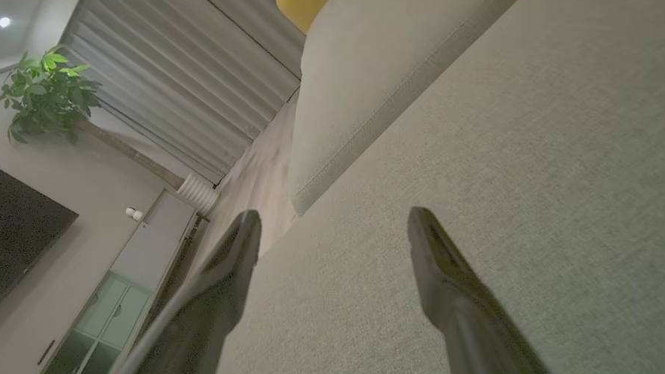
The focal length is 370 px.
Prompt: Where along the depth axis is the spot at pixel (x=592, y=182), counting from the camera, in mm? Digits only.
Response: 179

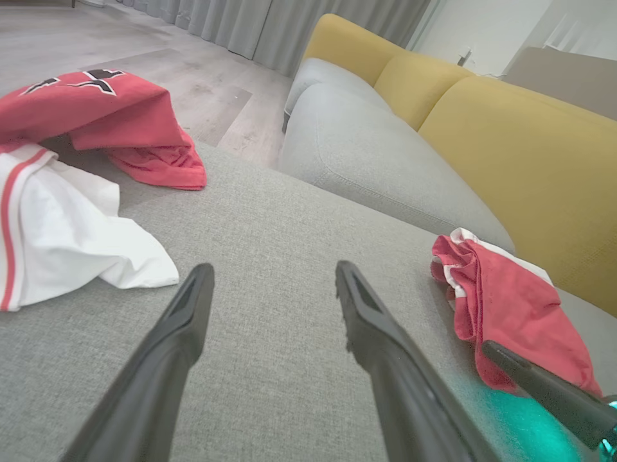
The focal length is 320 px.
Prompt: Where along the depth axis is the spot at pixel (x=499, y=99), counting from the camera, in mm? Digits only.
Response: 1192

